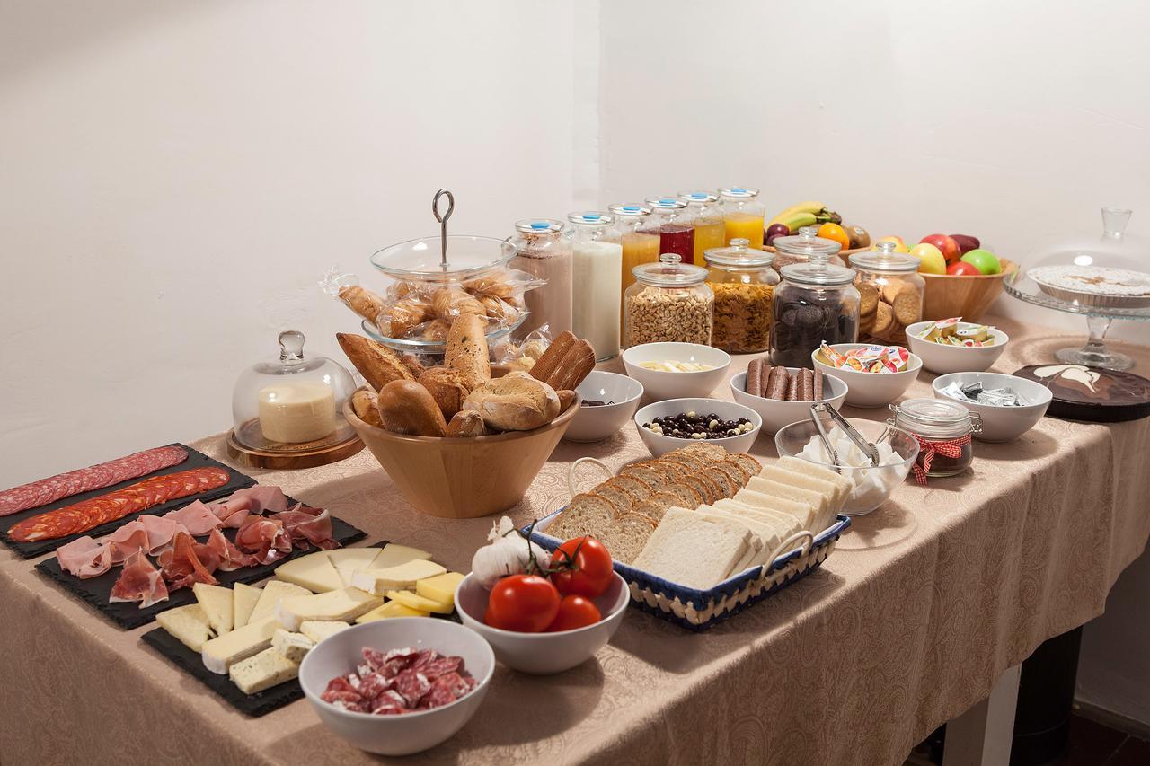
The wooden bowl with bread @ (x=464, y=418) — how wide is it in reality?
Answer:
approximately 0.9 feet
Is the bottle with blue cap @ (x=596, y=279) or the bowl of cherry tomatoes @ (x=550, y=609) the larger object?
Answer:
the bottle with blue cap
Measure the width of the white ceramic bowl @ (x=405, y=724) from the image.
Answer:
approximately 0.6 feet
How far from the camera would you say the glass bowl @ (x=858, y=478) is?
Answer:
approximately 5.8 feet
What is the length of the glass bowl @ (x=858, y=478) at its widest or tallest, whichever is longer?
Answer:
approximately 0.5 feet
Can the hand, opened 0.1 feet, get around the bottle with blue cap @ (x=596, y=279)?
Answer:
nope
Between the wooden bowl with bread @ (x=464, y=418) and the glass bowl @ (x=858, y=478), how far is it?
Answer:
approximately 1.6 feet
